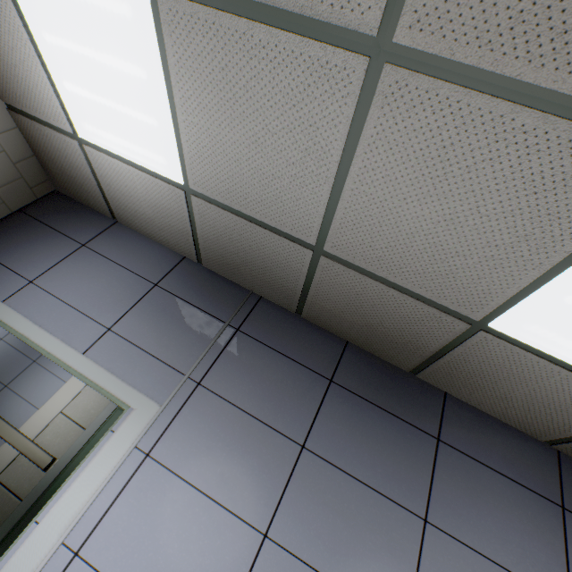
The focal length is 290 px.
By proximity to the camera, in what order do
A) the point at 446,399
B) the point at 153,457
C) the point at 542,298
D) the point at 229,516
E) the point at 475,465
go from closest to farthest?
the point at 542,298 → the point at 229,516 → the point at 153,457 → the point at 475,465 → the point at 446,399

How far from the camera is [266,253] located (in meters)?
2.04

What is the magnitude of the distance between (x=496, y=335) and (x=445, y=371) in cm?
52

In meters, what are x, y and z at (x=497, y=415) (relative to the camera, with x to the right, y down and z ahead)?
(1.54, 0.94, 2.08)

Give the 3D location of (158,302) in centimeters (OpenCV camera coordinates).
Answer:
(-104, 13, 232)

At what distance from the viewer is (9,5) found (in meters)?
1.59

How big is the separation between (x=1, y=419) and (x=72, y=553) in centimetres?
443

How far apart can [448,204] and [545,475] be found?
6.76 feet

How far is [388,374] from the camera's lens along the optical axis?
7.23 feet

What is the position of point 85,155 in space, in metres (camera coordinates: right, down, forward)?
(-1.59, -1.04, 2.27)

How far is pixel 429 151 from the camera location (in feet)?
3.67

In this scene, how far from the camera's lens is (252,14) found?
1090mm

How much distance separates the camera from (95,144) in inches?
83.4

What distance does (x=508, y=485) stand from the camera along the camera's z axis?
6.10 feet

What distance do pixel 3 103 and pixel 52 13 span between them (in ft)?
4.31

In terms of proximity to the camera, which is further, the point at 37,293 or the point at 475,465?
the point at 37,293

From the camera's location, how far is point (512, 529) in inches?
67.9

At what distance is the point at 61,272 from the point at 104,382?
110 centimetres

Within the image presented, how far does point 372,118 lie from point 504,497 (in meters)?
2.37

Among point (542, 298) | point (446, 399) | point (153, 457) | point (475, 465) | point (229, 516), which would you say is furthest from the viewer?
point (446, 399)

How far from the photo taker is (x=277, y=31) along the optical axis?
108 centimetres

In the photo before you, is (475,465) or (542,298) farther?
(475,465)
